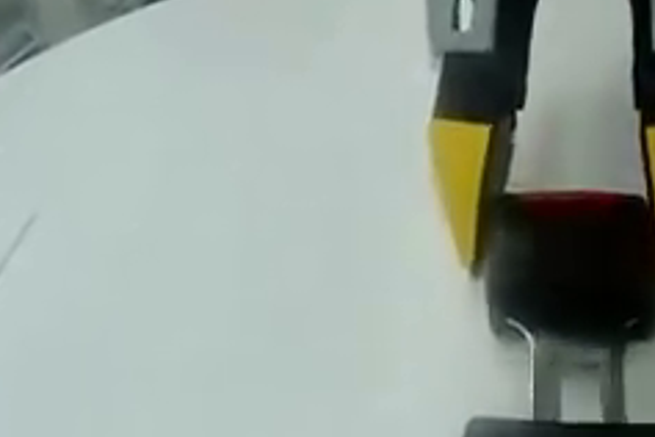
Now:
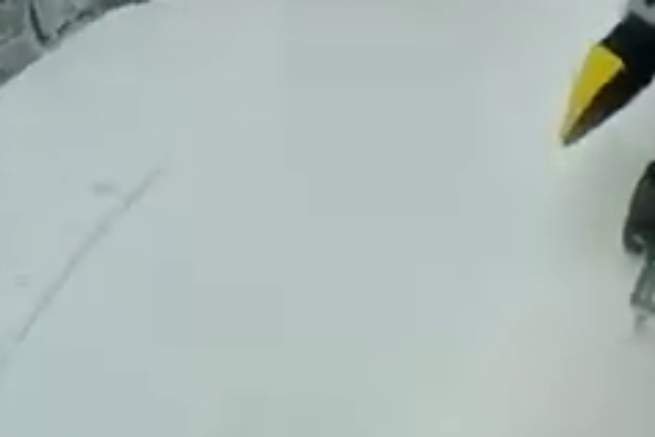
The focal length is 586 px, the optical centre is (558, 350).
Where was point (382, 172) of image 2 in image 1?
[245, 169]
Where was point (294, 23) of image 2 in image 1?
[145, 53]
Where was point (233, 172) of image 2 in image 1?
[98, 209]
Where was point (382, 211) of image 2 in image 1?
[249, 206]
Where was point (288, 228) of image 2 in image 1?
[157, 248]
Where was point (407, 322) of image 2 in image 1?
[290, 311]
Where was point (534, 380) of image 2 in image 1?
[437, 339]
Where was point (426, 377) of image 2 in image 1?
[320, 365]
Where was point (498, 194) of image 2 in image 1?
[368, 160]
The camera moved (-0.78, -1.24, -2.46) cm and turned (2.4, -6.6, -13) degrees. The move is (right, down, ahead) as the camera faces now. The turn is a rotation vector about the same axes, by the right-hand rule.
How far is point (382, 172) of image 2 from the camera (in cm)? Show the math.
In image 1: (245, 169)
Lens distortion: too large to triangulate
Estimated depth ~ 28.8 cm
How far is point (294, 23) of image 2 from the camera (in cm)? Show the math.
In image 1: (145, 53)
Lens distortion: too large to triangulate
Estimated depth ~ 45.8 cm
